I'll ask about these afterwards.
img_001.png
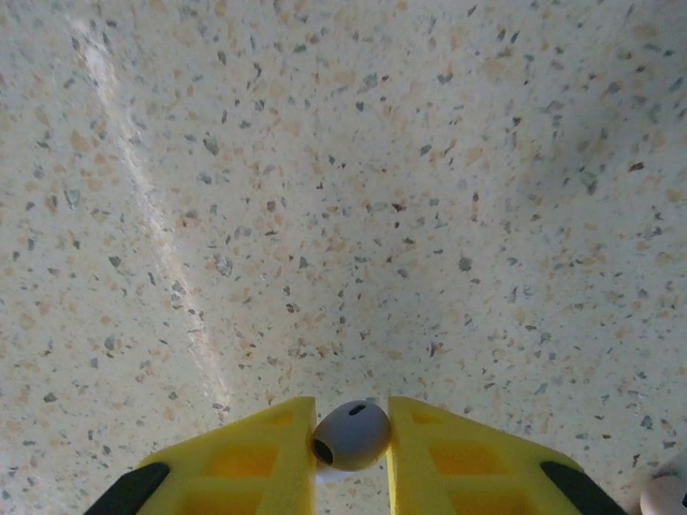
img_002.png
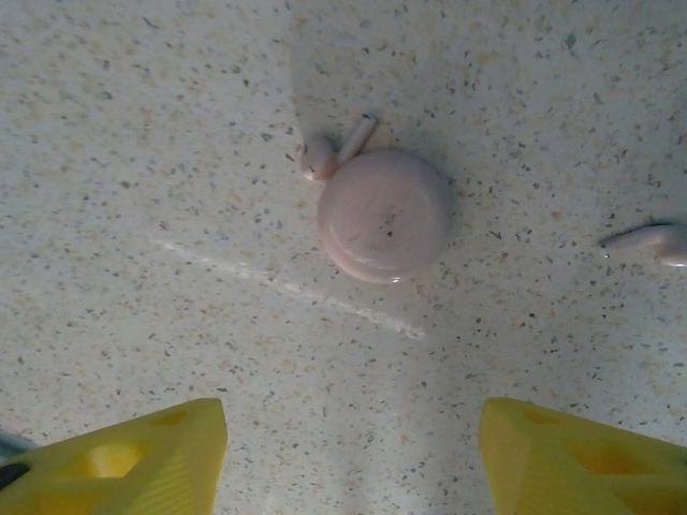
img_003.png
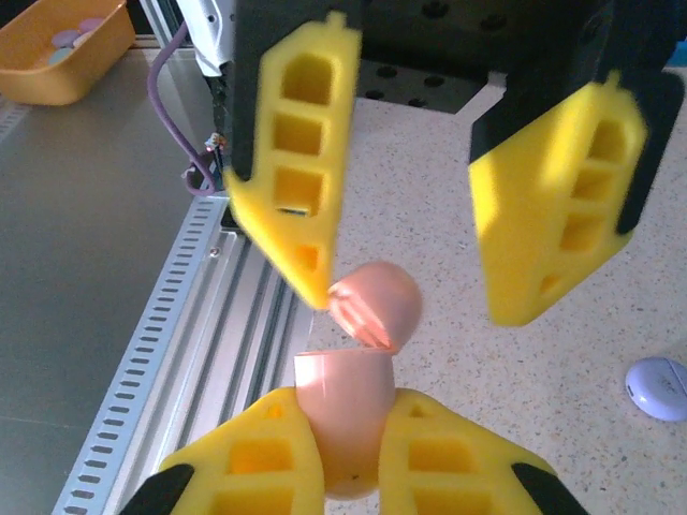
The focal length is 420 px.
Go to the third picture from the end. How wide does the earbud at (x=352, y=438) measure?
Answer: approximately 0.016 metres
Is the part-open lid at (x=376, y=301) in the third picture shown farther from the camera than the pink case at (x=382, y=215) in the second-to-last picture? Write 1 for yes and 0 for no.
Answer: 0
